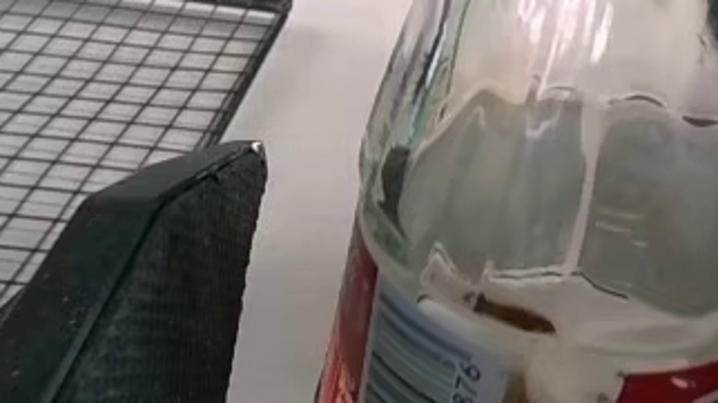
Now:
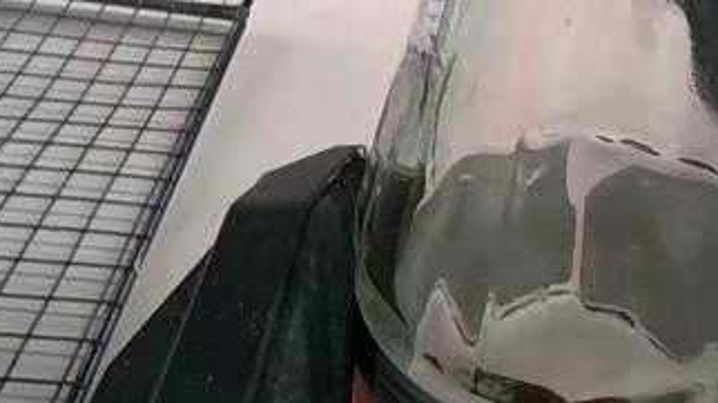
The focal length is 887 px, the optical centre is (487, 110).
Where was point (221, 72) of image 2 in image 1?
[261, 59]
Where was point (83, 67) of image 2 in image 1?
[131, 53]
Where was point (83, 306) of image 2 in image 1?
hidden
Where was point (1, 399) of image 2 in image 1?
hidden
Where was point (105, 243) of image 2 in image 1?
hidden
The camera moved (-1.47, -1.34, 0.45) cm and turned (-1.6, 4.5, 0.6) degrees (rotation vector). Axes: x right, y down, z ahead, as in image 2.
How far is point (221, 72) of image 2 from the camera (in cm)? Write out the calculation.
Match in image 1: (261, 59)
Lens distortion: small
Without the rotation = (261, 59) rotated by (1.6, -4.5, -0.6) degrees = (184, 35)
Shift in x = 184 − 221 = -37 px
Pixels from centre = 184 − 487 = -303 px
Depth = (focal length × move right − pixels from centre × move ahead) / shift = (887 × (-1.47) − (-303) × 0.45) / (-37) = (-1303.89 − (-136.35)) / (-37) = -1167.54 / (-37) = 31.6 cm
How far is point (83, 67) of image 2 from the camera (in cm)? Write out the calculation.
Match in image 1: (131, 53)
Lens distortion: small
Without the rotation = (131, 53) rotated by (1.6, -4.5, -0.6) degrees = (46, 30)
Shift in x = 46 − 83 = -37 px
Pixels from centre = 46 − 487 = -441 px
Depth = (focal length × move right − pixels from centre × move ahead) / shift = (887 × (-1.47) − (-441) × 0.45) / (-37) = (-1303.89 − (-198.45)) / (-37) = -1105.44 / (-37) = 29.9 cm
